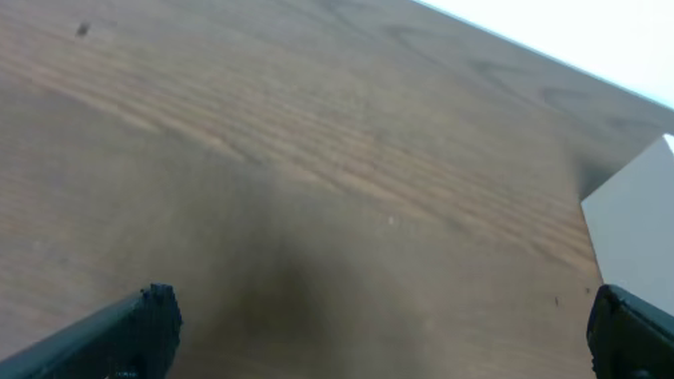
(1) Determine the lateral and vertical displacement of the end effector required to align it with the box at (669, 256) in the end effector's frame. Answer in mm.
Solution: Right 210 mm / down 128 mm
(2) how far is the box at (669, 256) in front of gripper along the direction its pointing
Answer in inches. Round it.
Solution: 7 in
